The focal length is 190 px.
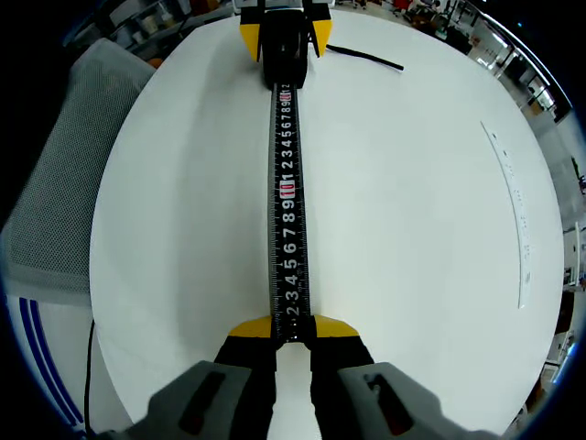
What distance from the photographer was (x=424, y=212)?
0.138m

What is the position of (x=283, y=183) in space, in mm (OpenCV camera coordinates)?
(-8, -29, 127)

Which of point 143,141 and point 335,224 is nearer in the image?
point 335,224

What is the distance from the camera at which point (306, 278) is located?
0.112 m

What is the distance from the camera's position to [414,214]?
13.7cm

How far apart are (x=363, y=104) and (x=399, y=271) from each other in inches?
6.46

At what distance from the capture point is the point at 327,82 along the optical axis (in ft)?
0.556

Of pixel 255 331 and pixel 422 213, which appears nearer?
pixel 255 331

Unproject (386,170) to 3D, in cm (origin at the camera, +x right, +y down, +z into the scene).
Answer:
(7.7, -4.7, 14.5)

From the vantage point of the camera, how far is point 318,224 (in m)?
0.138

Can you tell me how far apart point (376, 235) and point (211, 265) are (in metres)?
0.125

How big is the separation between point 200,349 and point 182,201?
0.410 feet

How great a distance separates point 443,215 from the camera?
13.7 cm

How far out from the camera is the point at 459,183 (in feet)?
0.468

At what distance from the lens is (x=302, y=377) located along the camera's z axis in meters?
0.114

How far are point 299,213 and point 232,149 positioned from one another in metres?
0.088

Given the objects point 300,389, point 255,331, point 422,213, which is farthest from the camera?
point 422,213

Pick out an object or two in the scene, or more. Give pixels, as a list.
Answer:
- thin black cord (366, 56)
